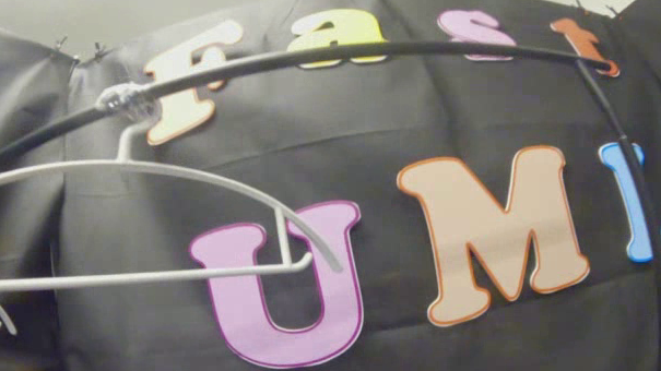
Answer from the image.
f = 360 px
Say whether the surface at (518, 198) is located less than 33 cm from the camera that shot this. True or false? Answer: false
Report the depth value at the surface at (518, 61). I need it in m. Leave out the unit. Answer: 0.719
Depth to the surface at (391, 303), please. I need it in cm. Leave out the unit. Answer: 51.1
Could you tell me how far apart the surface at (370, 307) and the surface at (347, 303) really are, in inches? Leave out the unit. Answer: 1.5
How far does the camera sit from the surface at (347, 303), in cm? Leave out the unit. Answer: 51.8
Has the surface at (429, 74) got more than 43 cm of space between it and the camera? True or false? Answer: true
